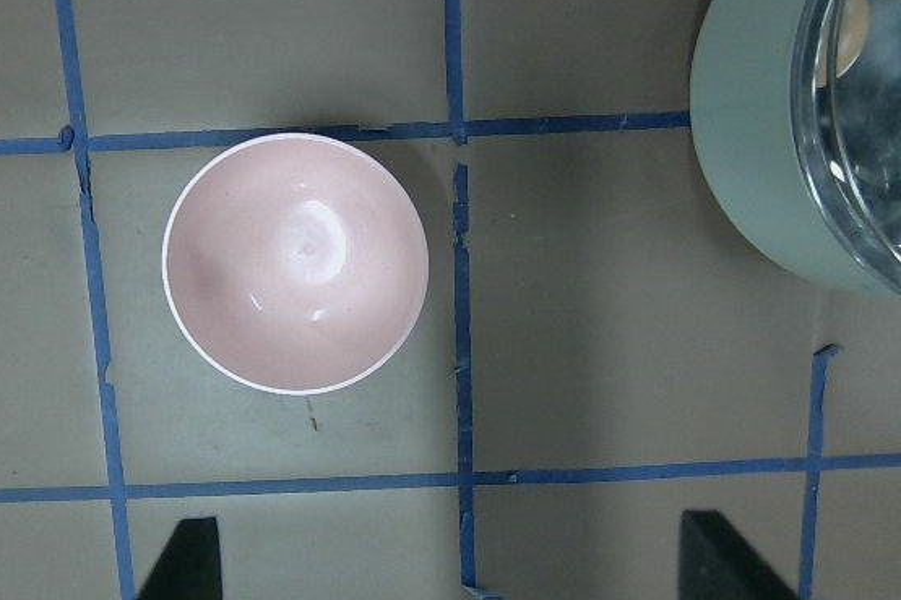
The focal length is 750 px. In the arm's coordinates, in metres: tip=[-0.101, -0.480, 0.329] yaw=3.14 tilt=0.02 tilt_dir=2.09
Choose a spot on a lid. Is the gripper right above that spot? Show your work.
Lid: at (859, 104)
Going straight down, the gripper lands at: (406, 301)
Error right in the image ≈ 0.263 m
Error up in the image ≈ 0.106 m
Image right, in the arm's axes = (cos(yaw), sin(yaw)) = (cos(3.14), sin(3.14)) = (-1.000, 0.002)
Image up, in the arm's axes = (-sin(yaw), cos(yaw)) = (-0.002, -1.000)
Move = error right × image right + error up × image up = 0.263 × (-1.000, 0.002) + 0.106 × (-0.002, -1.000) = (-0.263, -0.105) m
New position = tip + move = (-0.101, -0.480) + (-0.263, -0.105) = (-0.364, -0.585) m
Length of the move = √((-0.263)² + (-0.105)²) = 0.283 m
Lined up (within 0.02 m)? 0.283 ≥ 0.02, so no
